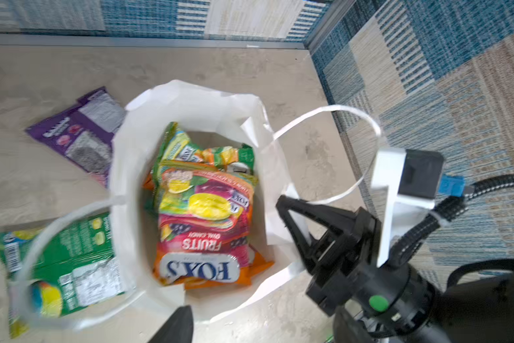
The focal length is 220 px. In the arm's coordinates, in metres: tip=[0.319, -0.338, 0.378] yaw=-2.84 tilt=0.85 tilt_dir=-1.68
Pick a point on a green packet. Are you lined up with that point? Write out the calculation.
Green packet: at (66, 268)
Going straight down, the gripper lands at: (193, 286)
Gap right in the picture ≈ -0.156 m
Gap up in the picture ≈ 0.016 m
Picture right, in the arm's axes = (cos(yaw), sin(yaw)) = (cos(-2.84), sin(-2.84)) = (-0.955, -0.297)
Picture up, in the arm's axes = (-sin(yaw), cos(yaw)) = (0.297, -0.955)
Move = gap right * picture right + gap up * picture up = -0.156 * (-0.955, -0.297) + 0.016 * (0.297, -0.955) = (0.154, 0.031) m
Goal = tip + move = (0.319, -0.338) + (0.154, 0.031) = (0.473, -0.307) m
Length of the move = sqrt(0.154^2 + 0.031^2) = 0.157 m
Lined up (within 0.02 m)? 0.157 >= 0.02, so no
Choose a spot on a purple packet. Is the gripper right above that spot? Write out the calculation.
Purple packet: at (79, 138)
Going straight down, the gripper lands at: (193, 286)
Gap right in the picture ≈ -0.175 m
Gap up in the picture ≈ 0.211 m
Picture right, in the arm's axes = (cos(yaw), sin(yaw)) = (cos(-2.84), sin(-2.84)) = (-0.955, -0.297)
Picture up, in the arm's axes = (-sin(yaw), cos(yaw)) = (0.297, -0.955)
Move = gap right * picture right + gap up * picture up = -0.175 * (-0.955, -0.297) + 0.211 * (0.297, -0.955) = (0.230, -0.150) m
Goal = tip + move = (0.319, -0.338) + (0.230, -0.150) = (0.549, -0.488) m
Length of the move = sqrt(0.230^2 + (-0.150)^2) = 0.275 m
Lined up (within 0.02 m)? 0.275 >= 0.02, so no
